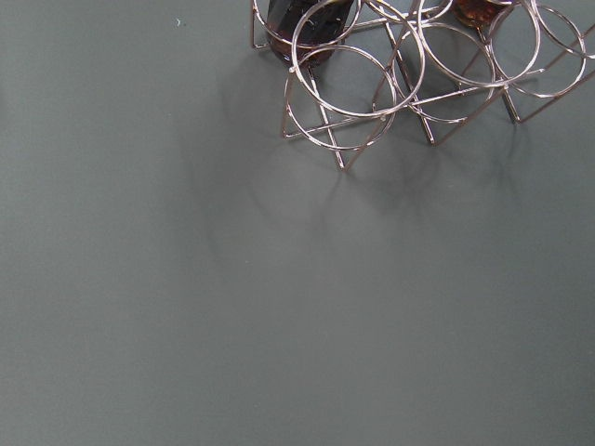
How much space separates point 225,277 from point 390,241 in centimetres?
14.5

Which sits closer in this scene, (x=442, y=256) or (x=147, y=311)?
(x=147, y=311)

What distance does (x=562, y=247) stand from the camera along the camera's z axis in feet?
1.284

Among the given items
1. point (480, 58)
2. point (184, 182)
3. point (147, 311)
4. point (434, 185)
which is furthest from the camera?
point (480, 58)

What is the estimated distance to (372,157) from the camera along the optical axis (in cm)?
38.9

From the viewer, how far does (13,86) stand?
36.6 centimetres

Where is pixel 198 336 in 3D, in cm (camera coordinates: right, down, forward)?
(-7.9, 8.9, 34.5)

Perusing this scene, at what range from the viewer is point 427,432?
350 millimetres

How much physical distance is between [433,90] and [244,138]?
18.5 centimetres

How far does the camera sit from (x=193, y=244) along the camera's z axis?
358 millimetres

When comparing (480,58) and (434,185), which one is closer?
(434,185)

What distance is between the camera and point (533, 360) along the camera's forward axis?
0.370 meters

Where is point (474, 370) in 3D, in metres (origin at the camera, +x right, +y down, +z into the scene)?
(0.148, 0.122, 0.363)

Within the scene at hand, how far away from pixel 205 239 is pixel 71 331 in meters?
0.125

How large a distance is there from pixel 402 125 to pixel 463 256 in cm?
13.0

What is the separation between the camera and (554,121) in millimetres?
415

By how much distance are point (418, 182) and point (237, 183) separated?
0.529ft

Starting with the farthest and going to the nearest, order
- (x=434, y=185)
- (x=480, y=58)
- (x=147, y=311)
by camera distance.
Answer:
(x=480, y=58) > (x=434, y=185) > (x=147, y=311)

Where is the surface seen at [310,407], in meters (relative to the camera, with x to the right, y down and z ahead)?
(0.010, 0.145, 0.344)

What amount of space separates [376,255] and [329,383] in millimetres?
113

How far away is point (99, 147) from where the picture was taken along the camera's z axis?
0.364 meters

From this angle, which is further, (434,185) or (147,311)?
(434,185)

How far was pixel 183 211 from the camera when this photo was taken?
14.24 inches
